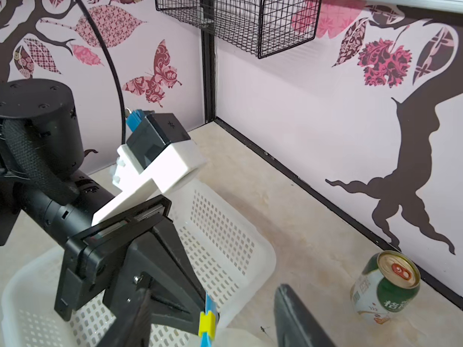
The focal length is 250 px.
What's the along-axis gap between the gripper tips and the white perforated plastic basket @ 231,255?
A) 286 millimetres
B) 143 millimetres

A

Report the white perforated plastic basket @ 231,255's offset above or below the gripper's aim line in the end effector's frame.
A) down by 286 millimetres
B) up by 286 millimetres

A

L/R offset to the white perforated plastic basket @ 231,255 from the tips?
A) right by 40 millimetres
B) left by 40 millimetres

A

